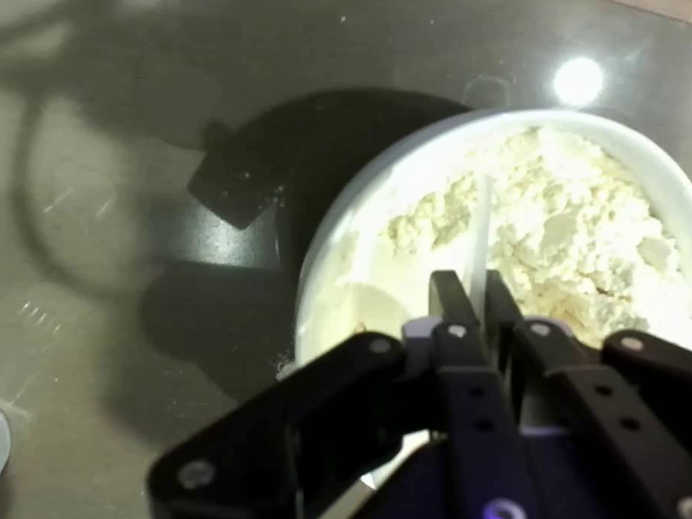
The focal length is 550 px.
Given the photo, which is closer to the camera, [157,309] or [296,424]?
[296,424]

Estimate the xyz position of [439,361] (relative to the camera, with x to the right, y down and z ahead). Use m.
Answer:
(0.019, 0.021, 0.113)

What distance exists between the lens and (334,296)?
0.191 meters

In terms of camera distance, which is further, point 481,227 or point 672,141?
point 672,141

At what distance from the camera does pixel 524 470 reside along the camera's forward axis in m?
0.075

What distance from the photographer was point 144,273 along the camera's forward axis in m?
0.242

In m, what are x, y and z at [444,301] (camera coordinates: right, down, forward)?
(0.026, 0.011, 0.145)

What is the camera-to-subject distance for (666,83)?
0.251 metres

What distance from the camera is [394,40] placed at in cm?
22.5

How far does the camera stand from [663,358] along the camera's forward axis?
11.1cm

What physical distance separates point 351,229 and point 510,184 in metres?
0.057

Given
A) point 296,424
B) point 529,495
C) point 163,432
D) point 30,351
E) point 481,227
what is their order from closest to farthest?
point 529,495 → point 296,424 → point 481,227 → point 30,351 → point 163,432

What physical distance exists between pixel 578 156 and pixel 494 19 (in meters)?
0.078

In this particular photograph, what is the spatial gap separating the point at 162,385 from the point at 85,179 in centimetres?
9.9

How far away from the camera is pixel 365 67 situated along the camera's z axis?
22.7cm

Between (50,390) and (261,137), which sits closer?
(261,137)

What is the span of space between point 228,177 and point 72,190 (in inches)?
2.37

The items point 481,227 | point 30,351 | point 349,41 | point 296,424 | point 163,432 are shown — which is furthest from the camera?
point 163,432

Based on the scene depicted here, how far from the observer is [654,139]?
26.1 cm

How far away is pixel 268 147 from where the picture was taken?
23.2 centimetres

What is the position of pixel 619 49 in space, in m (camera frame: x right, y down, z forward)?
(0.122, -0.094, 0.242)

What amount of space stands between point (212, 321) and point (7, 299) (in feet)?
0.270

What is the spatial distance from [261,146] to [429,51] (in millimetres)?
80
